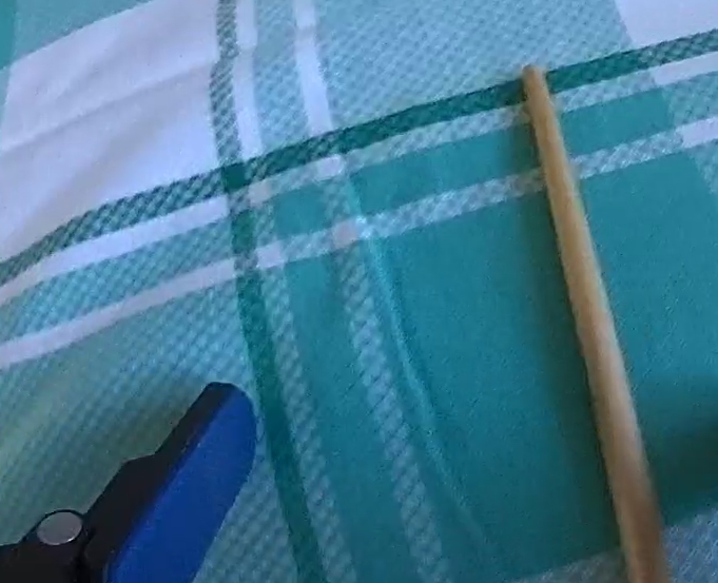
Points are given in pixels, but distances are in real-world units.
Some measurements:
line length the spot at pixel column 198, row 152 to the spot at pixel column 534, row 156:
77 mm
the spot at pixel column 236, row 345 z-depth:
130 mm
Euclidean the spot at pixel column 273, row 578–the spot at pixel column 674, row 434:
78 mm
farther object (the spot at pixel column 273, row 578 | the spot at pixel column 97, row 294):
the spot at pixel column 97, row 294
